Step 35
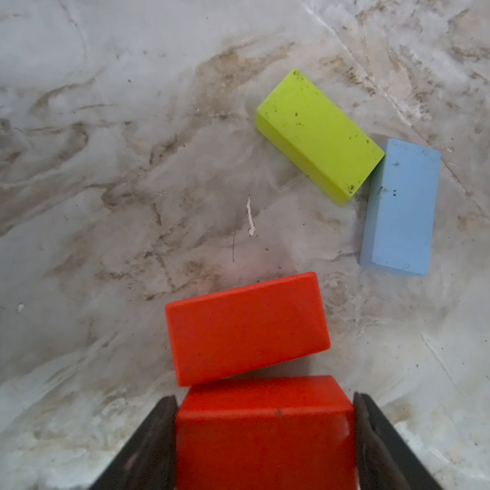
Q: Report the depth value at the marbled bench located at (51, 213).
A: 12.9 cm
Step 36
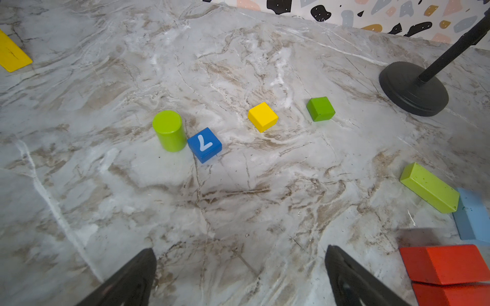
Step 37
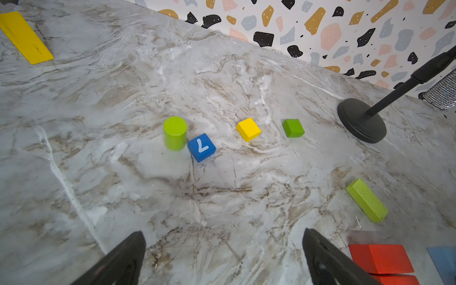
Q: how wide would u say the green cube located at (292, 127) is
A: 3.3 cm
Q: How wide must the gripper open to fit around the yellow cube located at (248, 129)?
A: 3.2 cm
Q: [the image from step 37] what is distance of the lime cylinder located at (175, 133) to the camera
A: 20.2 cm
